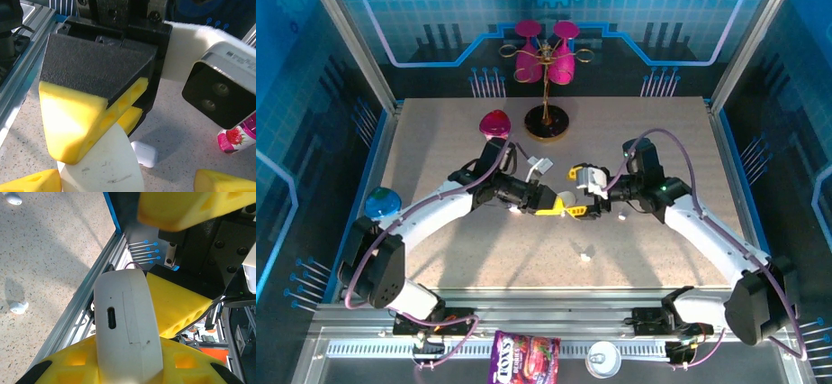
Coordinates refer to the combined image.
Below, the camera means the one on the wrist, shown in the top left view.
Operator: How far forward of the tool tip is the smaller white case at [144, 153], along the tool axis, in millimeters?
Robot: ~213 mm
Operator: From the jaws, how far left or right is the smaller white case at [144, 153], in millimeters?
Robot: Right 35 mm
